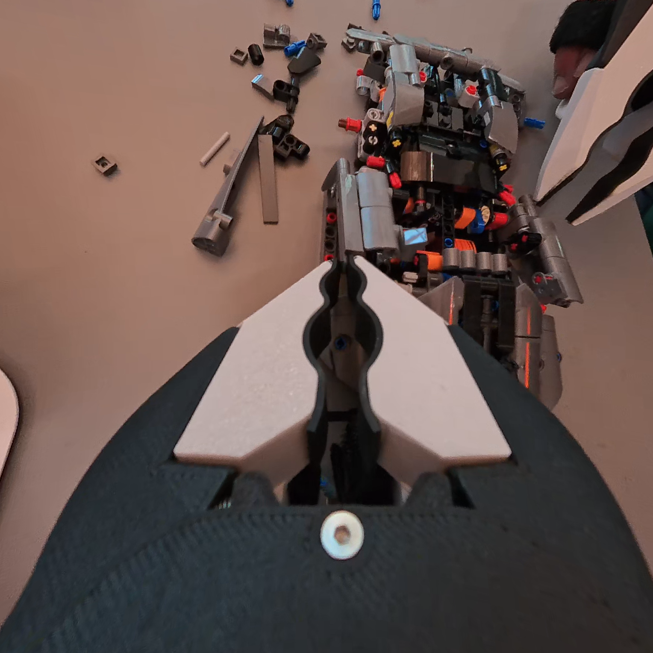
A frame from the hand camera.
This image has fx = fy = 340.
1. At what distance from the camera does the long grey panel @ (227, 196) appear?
The z-distance from the camera to the long grey panel @ (227, 196) is 176 millimetres.
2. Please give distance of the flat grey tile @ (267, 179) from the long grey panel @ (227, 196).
The distance separating the flat grey tile @ (267, 179) and the long grey panel @ (227, 196) is roughly 24 millimetres.
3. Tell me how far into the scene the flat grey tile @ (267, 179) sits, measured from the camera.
In camera coordinates, the flat grey tile @ (267, 179) has a depth of 184 millimetres.
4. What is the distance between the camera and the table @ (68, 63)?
The estimated depth of the table @ (68, 63) from the camera is 174 millimetres.
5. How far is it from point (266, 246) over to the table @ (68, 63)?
The table @ (68, 63) lies at a distance from point (266, 246) of about 137 millimetres.
